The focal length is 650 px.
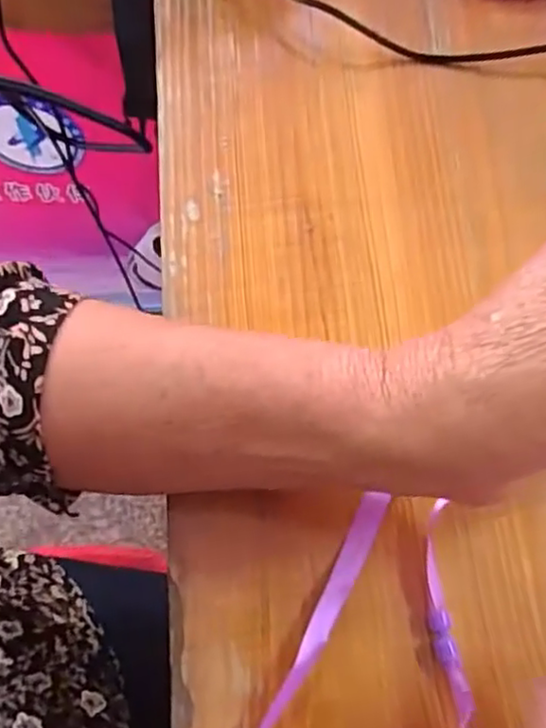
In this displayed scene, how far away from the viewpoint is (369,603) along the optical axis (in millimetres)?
246

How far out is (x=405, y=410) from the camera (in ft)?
0.58

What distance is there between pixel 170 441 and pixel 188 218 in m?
0.13

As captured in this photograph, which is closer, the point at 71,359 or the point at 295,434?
the point at 295,434

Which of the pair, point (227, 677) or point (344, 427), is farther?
point (227, 677)

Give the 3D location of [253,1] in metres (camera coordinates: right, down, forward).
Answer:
(-0.009, -0.190, 0.366)

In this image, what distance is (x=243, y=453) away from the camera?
0.705ft

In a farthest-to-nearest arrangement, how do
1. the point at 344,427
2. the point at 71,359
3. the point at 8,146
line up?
the point at 8,146 → the point at 71,359 → the point at 344,427

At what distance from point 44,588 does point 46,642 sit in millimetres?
60

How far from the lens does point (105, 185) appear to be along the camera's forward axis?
24.48 inches

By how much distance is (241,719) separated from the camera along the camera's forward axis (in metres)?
0.23

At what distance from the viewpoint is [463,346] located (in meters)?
0.17

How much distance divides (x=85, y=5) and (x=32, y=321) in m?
0.32

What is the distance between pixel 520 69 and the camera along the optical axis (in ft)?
1.15

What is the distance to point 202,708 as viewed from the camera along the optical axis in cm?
23.0

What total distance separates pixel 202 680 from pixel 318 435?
110mm

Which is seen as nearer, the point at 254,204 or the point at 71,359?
the point at 71,359

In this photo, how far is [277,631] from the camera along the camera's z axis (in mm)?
240

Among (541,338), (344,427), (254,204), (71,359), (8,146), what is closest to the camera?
(541,338)

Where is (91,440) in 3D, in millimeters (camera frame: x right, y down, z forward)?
(-64, 28, 234)

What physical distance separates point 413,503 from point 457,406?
0.322ft

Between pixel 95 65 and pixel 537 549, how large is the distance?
459 mm

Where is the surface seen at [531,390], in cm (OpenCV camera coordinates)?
(6.4, 0.7, 15.8)
